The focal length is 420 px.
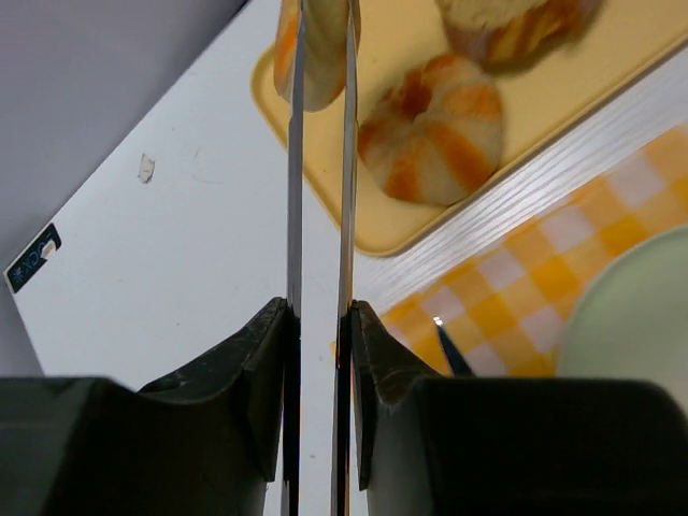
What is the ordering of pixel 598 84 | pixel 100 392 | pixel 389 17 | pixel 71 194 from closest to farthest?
pixel 100 392 < pixel 598 84 < pixel 389 17 < pixel 71 194

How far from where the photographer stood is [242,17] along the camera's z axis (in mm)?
408

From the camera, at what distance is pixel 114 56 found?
0.398 m

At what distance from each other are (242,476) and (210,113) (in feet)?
1.335

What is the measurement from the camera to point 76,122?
1.426 feet

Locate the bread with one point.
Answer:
[282, 59]

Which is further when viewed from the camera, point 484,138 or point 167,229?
point 167,229

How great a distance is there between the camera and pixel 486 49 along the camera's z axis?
28.4 centimetres

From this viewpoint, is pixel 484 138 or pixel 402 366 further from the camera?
pixel 484 138

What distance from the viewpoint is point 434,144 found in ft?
0.917

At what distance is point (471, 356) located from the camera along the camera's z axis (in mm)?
313

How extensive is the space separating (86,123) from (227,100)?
0.161m

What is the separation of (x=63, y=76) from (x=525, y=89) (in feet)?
1.323

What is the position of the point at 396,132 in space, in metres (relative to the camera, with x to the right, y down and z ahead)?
(0.044, -0.094, 0.307)

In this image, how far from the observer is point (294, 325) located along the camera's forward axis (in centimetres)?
13.7

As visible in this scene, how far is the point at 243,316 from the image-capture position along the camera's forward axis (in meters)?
0.397

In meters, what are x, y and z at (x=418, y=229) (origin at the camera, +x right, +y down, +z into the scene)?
(0.065, -0.026, 0.331)

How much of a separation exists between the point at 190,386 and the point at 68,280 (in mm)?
513
